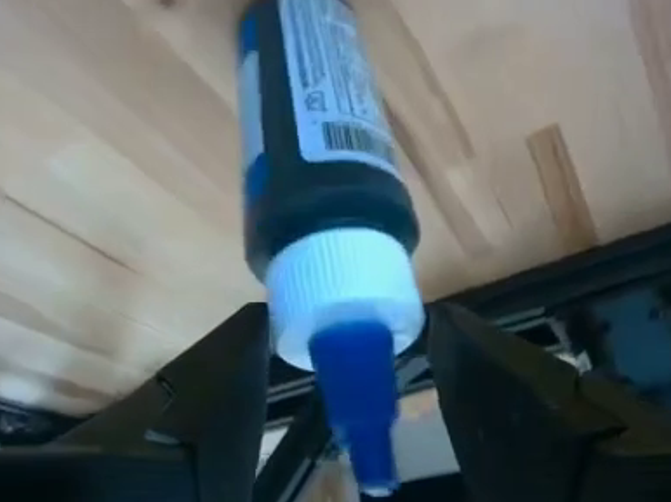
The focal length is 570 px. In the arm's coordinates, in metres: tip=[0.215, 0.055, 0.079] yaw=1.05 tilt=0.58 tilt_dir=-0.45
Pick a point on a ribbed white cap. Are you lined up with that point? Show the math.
Ribbed white cap: at (339, 280)
Spot straight below the gripper: (363, 332)
Offset right in the picture ≈ -0.005 m
Offset up in the picture ≈ 0.018 m
Picture right, in the arm's axes = (cos(yaw), sin(yaw)) = (cos(1.05), sin(1.05)) = (0.498, 0.867)
Picture up, in the arm's axes = (-sin(yaw), cos(yaw)) = (-0.867, 0.498)
Move = offset right · picture right + offset up · picture up = -0.005 · (0.498, 0.867) + 0.018 · (-0.867, 0.498) = (-0.018, 0.005) m
Goal = tip + move = (0.215, 0.055) + (-0.018, 0.005) = (0.197, 0.060) m
Distance to move = √((-0.018)² + 0.005²) = 0.019 m
Lined up (within 0.02 m)? 0.019 < 0.02, so yes
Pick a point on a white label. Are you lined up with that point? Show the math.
White label: at (343, 132)
Spot straight below the gripper: (363, 332)
Offset right in the picture ≈ -0.002 m
Offset up in the picture ≈ 0.020 m
Picture right, in the arm's axes = (cos(yaw), sin(yaw)) = (cos(1.05), sin(1.05)) = (0.498, 0.867)
Picture up, in the arm's axes = (-sin(yaw), cos(yaw)) = (-0.867, 0.498)
Move = offset right · picture right + offset up · picture up = -0.002 · (0.498, 0.867) + 0.020 · (-0.867, 0.498) = (-0.018, 0.008) m
Goal = tip + move = (0.215, 0.055) + (-0.018, 0.008) = (0.197, 0.063) m
Distance to move = √((-0.018)² + 0.008²) = 0.01970 m
Lined up (within 0.02 m)? 0.01970 < 0.02, so yes
